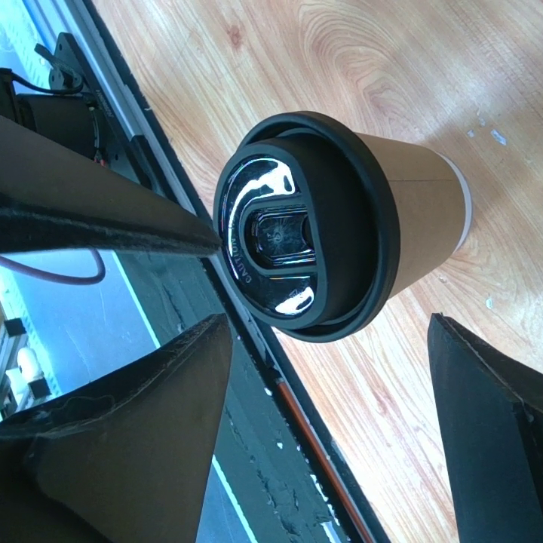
Check whether the end effector's approach axis comes within 1.8 inches of the cup.
Yes
